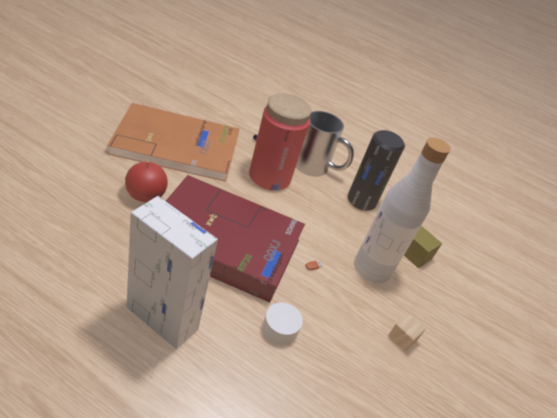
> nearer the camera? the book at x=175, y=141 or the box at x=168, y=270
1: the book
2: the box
2
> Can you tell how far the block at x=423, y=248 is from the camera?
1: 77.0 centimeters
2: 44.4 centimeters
1
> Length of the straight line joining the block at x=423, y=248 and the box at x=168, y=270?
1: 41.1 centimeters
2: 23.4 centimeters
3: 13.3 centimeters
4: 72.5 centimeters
1
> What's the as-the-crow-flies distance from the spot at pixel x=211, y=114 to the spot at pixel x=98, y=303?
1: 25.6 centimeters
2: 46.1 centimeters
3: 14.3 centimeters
2
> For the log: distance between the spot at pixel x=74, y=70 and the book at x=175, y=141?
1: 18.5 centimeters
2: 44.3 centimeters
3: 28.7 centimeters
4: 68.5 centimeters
3
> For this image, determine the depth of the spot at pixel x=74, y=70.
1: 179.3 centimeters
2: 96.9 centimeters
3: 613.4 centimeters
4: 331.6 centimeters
2
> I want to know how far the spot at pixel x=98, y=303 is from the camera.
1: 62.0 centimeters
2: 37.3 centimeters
1
